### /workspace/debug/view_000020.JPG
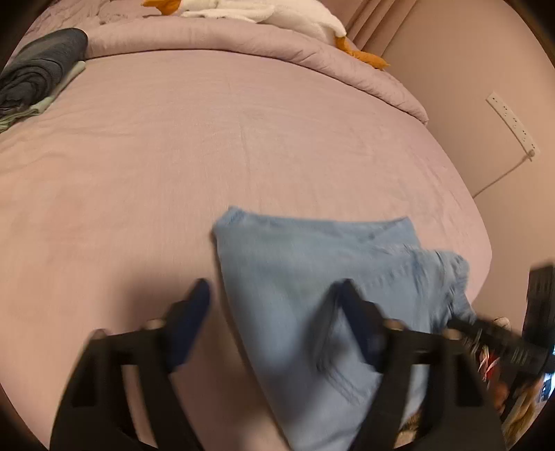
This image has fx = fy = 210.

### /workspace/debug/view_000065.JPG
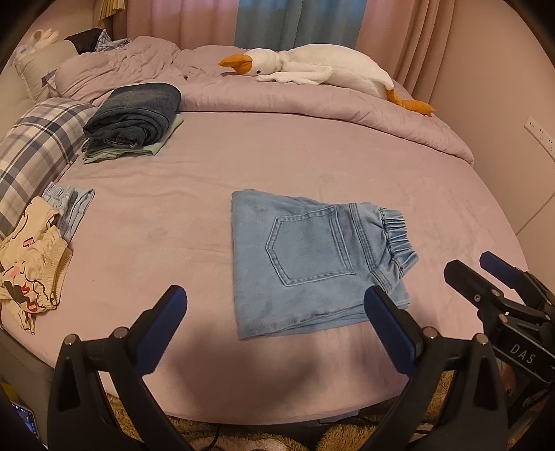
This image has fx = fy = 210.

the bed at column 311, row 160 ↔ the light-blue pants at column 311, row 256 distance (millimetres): 258
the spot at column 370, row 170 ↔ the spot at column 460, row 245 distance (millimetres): 280
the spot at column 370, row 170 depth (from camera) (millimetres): 455
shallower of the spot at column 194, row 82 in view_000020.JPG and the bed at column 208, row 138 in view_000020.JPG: bed at column 208, row 138 in view_000020.JPG
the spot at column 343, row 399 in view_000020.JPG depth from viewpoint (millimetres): 101
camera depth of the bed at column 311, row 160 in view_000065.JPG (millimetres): 448
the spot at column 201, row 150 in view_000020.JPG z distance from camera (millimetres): 202
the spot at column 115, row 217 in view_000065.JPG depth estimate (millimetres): 295
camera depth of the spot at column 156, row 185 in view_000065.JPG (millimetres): 351
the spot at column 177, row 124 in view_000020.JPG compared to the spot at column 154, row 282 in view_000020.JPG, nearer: spot at column 154, row 282 in view_000020.JPG
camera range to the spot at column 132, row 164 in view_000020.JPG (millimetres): 166
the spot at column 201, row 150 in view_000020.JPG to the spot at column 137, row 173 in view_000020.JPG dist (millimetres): 69
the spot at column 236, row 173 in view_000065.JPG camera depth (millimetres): 390
